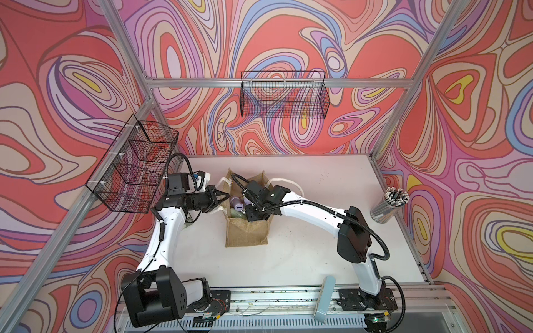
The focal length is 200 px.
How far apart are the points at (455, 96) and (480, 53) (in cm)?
12.8
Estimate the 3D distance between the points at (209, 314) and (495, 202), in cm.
97.5
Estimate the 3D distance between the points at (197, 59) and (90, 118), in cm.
45.5
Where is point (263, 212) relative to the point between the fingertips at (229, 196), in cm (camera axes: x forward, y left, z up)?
-16.1, -13.2, -3.3
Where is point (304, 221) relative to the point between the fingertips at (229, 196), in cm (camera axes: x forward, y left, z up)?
-20.0, -25.1, -5.2
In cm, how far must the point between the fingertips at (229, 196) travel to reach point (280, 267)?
36.2
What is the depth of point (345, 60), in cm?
86.7
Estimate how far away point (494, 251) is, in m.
0.602
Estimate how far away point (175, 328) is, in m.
0.704
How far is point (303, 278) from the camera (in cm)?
79.8
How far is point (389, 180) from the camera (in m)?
1.122
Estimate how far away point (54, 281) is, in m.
0.530
